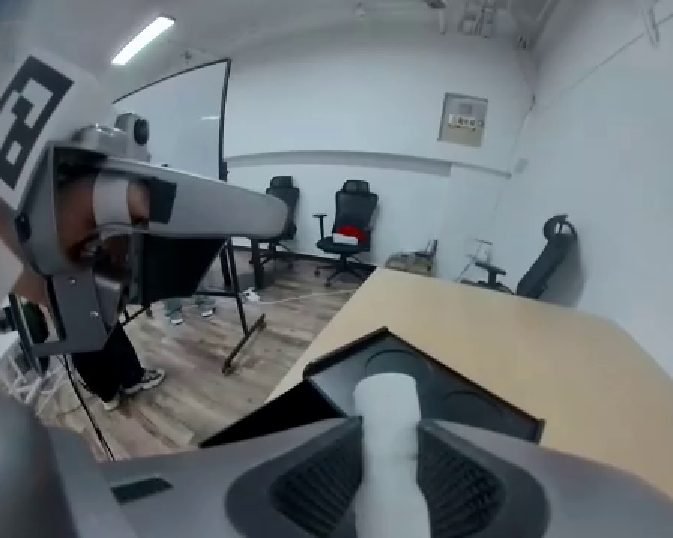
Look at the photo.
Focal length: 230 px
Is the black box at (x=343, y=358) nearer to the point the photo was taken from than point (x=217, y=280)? Yes.
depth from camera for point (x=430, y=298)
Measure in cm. About 60.6 centimeters.
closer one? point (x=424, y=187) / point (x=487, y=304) Point (x=487, y=304).
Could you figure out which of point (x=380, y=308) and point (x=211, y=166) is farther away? Point (x=211, y=166).
